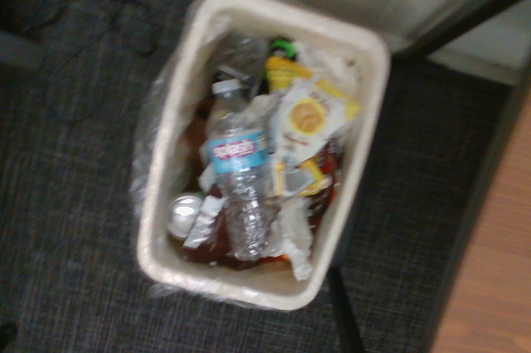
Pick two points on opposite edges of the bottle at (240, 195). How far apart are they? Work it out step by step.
Physical span ≈ 21.5 cm
Edges: (225, 81), (249, 260)
Span in the image = √((249 - 225)² + (260 - 81)²) = 181 px
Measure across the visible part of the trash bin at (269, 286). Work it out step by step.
Physical span ≈ 23.4 cm
Edges: (155, 127), (359, 178)
Span in the image = √((359 - 155)² + (178 - 127)²) = 210 px
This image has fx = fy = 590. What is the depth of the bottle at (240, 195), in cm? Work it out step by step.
Depth = focal length × physical span / span in the image = 590 × 21.5 / 181 = 70.1 cm
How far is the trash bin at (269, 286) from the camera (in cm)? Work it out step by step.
Depth = focal length × physical span / span in the image = 590 × 23.4 / 210 = 65.7 cm
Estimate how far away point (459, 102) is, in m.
1.006
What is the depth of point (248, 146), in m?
0.704
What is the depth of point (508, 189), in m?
0.313
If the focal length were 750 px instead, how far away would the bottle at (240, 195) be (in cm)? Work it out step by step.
Depth = focal length × physical span / span in the image = 750 × 21.5 / 181 = 89.1 cm
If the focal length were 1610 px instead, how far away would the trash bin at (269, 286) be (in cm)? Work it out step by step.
Depth = focal length × physical span / span in the image = 1610 × 23.4 / 210 = 179.4 cm
